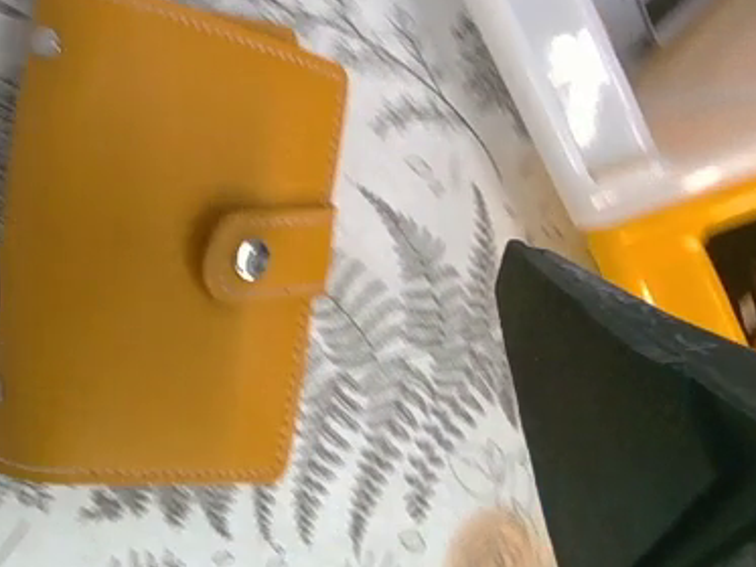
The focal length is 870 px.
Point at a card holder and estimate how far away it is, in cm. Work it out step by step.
Location: (179, 110)
Opposite edges: (140, 483), (190, 8)
Apparent span = √((190 − 140)² + (483 − 8)²) = 478 px
Real span ≈ 10.7 cm
Depth = focal length × real span / apparent span = 870 × 10.7 / 478 = 19.5 cm
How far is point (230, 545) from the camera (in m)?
0.22
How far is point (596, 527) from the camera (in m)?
0.11
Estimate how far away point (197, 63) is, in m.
0.20
